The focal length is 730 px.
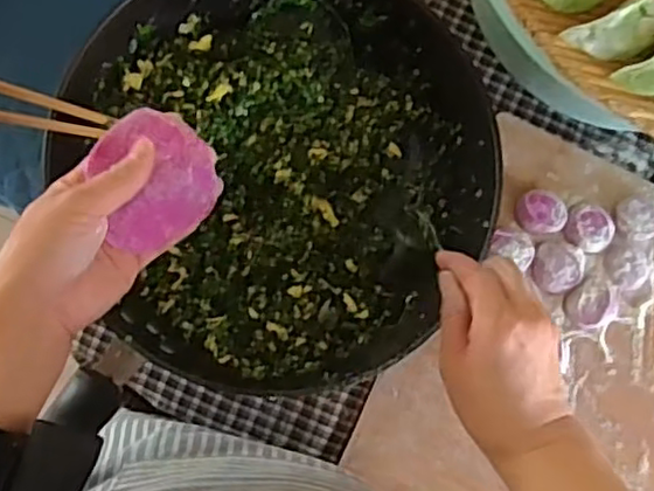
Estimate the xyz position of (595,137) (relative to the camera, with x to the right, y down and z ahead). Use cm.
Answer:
(23.8, -9.6, 66.5)

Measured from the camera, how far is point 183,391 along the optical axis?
59.3 cm

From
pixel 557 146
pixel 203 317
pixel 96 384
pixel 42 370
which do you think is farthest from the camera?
pixel 557 146

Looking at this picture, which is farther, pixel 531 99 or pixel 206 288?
pixel 531 99

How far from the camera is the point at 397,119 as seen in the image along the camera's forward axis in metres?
0.606

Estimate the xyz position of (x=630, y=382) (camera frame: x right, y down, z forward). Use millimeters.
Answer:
(248, 113, 615)

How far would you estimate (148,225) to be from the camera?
0.460 metres

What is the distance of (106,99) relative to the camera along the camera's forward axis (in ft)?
1.807

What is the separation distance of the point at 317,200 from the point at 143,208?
0.179 metres

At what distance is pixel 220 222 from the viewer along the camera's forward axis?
1.866 feet

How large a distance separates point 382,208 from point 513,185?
11.4 cm

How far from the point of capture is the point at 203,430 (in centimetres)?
53.7

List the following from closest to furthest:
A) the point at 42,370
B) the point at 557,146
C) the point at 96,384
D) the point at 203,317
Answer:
the point at 42,370 < the point at 96,384 < the point at 203,317 < the point at 557,146

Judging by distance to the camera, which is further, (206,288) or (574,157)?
(574,157)

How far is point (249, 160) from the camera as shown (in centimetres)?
57.2

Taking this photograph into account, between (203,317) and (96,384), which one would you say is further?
(203,317)

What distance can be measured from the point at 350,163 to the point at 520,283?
7.78 inches

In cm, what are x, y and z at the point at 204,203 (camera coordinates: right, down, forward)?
(-7.7, -2.6, 46.2)

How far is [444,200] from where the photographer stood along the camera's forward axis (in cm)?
58.8

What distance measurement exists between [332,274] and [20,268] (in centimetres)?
26.4

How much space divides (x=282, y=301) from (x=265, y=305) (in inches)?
0.52

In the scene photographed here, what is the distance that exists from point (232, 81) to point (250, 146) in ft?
0.169

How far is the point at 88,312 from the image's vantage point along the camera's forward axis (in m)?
0.417
